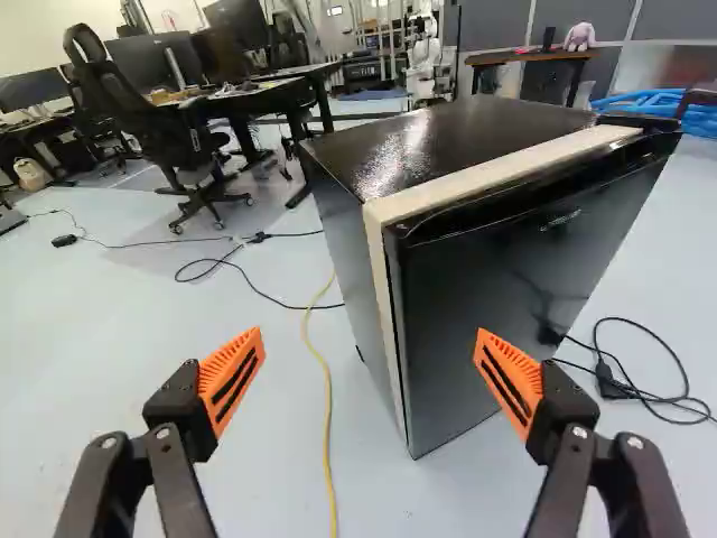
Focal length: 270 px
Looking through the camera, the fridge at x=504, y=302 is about 427 millimeters away.
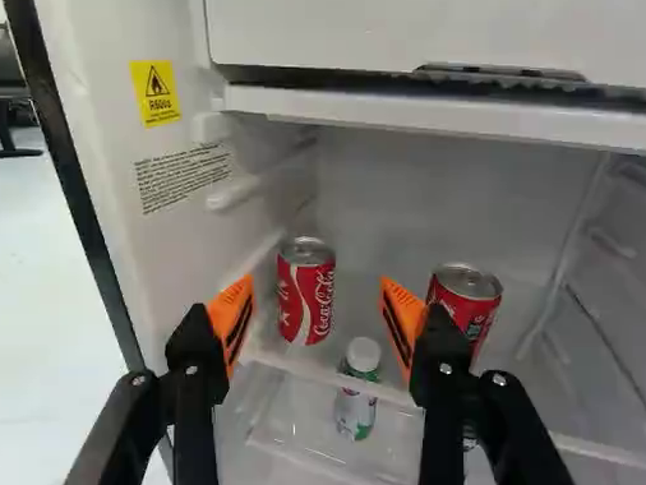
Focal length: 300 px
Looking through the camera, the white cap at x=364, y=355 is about 358 millimeters away.
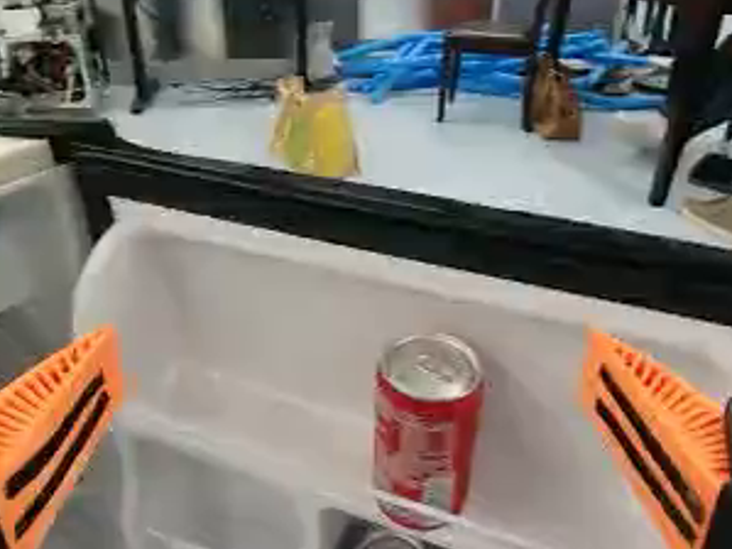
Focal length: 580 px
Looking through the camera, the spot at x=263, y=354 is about 402 millimeters away.
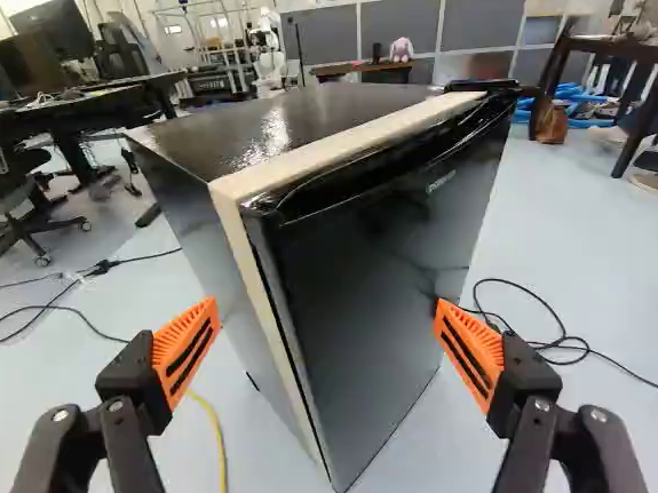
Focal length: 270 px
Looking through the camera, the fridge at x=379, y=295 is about 345 millimeters away.
